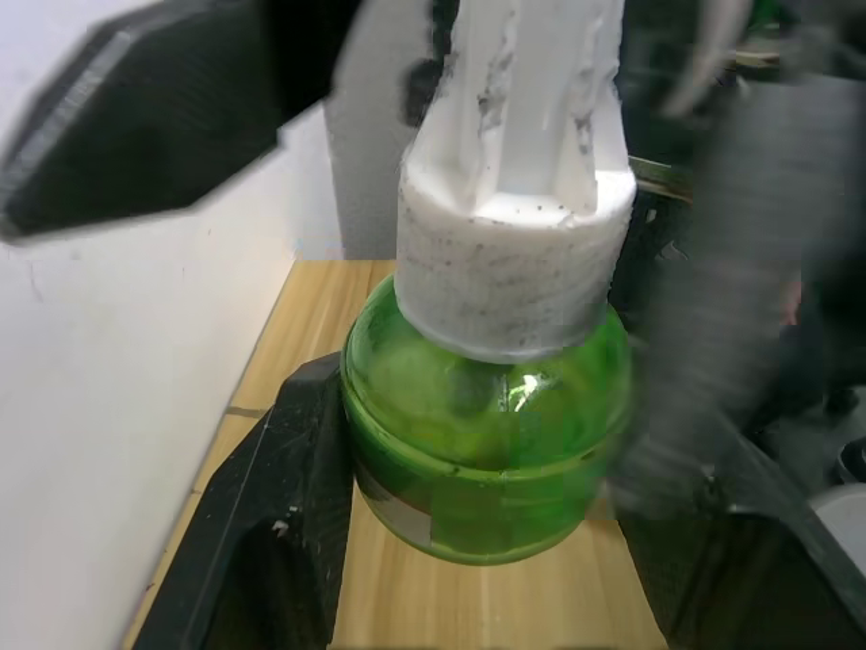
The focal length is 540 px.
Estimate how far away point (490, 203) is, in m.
0.05
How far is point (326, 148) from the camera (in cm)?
69.3
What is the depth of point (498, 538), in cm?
7.4
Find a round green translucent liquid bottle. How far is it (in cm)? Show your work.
Pixel: (482, 457)
Edge pixels: (347, 409), (610, 446)
Size in pixels = sqrt((610 - 347)**2 + (446 - 409)**2) = 266 px
Physical size ~ 3.4 cm
Distance from the camera = focal length * physical size / size in pixels = 540 * 3.4 / 266 = 6.9 cm
